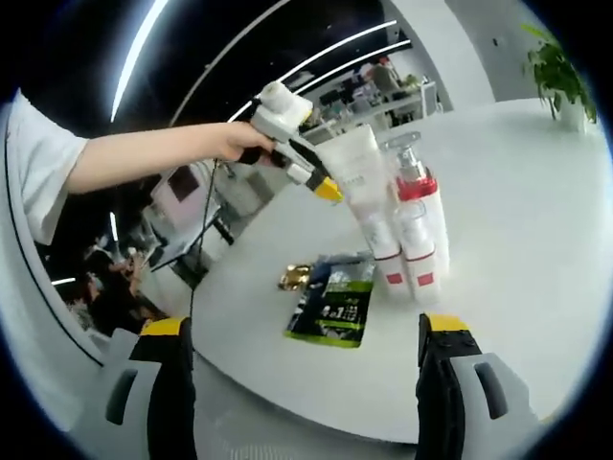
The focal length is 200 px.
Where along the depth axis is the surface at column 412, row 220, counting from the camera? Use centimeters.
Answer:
Depth: 13.8cm.
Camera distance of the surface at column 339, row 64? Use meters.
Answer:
It's roughly 3.351m from the lens.
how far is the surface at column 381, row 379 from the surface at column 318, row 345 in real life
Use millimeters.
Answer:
94mm or so.
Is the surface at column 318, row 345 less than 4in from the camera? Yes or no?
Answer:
no
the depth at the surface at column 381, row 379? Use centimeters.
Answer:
Looks like 14.6cm.
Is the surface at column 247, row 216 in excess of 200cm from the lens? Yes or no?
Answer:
yes
